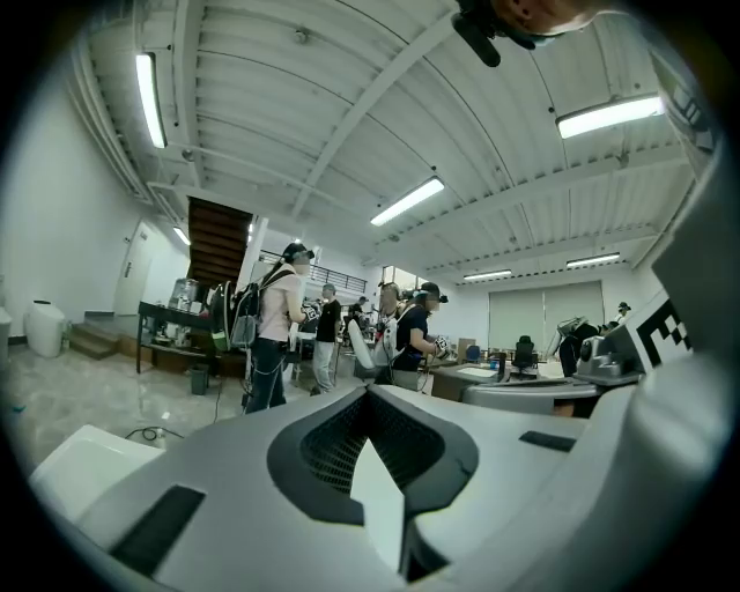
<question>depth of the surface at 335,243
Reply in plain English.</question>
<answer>From where the picture was taken, the surface at 335,243 is about 323.8 cm away.</answer>
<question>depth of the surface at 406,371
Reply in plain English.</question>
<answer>From where the picture was taken, the surface at 406,371 is about 128.0 cm away.</answer>
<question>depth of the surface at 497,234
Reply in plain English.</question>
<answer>From where the picture was taken, the surface at 497,234 is about 264.3 cm away.</answer>
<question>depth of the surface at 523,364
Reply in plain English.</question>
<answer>From where the picture was taken, the surface at 523,364 is about 356.7 cm away.</answer>
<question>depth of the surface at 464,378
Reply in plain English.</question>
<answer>From where the picture was taken, the surface at 464,378 is about 101.6 cm away.</answer>
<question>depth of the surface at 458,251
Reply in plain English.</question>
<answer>From where the picture was taken, the surface at 458,251 is about 353.7 cm away.</answer>
